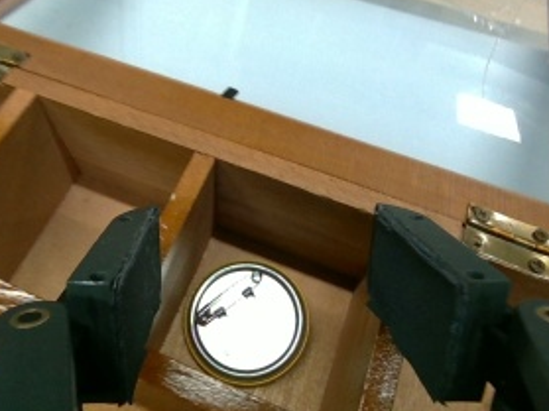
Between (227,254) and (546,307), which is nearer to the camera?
(546,307)

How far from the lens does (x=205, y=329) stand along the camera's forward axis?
0.144 meters

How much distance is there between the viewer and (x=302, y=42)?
0.218 meters

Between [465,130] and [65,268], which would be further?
[465,130]

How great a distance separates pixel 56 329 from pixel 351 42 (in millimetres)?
203

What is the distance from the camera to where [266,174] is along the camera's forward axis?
4.90 inches

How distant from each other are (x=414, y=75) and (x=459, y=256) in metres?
0.159

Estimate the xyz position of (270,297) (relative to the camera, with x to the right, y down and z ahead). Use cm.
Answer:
(-0.2, 3.3, 15.1)

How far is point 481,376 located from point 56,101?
133 millimetres

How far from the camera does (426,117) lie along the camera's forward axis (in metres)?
0.201

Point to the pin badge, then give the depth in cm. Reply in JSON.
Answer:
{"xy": [248, 321], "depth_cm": 14.7}

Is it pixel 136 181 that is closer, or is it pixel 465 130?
pixel 136 181

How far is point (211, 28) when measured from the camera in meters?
0.217

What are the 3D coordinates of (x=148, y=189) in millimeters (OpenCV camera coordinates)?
(-48, -6, 158)

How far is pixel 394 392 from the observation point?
0.102 metres

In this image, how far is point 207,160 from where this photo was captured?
0.125m

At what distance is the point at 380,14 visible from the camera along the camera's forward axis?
231mm

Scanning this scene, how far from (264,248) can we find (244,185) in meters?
0.040
